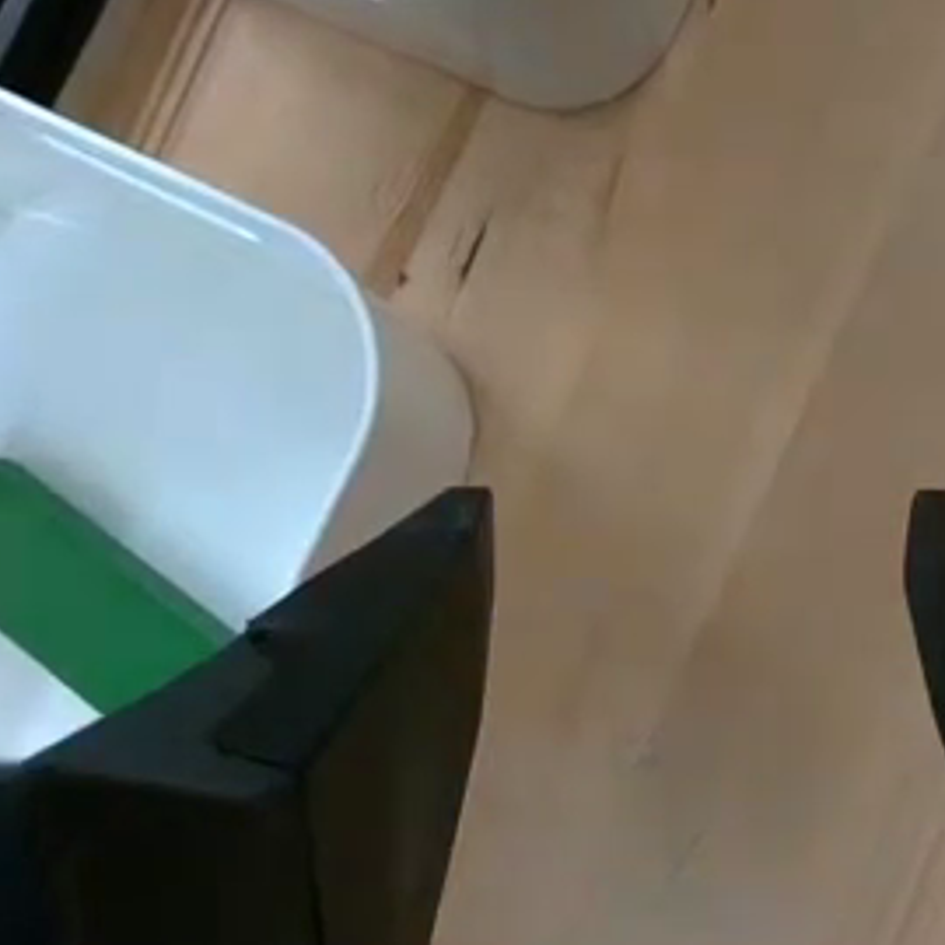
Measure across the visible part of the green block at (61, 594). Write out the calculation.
Physical size ≈ 2.7 cm
Edge pixels: (20, 645), (109, 537)
Apparent size = √((109 - 20)² + (645 - 537)²) = 140 px
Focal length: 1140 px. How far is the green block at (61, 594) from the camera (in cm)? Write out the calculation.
Distance from the camera = focal length · physical size / apparent size = 1140 · 2.7 / 140 = 22.0 cm
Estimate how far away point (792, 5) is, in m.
0.231
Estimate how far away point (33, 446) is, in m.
0.245
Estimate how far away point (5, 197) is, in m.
0.244
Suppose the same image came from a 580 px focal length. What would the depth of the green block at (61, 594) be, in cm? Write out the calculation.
Distance from the camera = focal length · physical size / apparent size = 580 · 2.7 / 140 = 11.2 cm
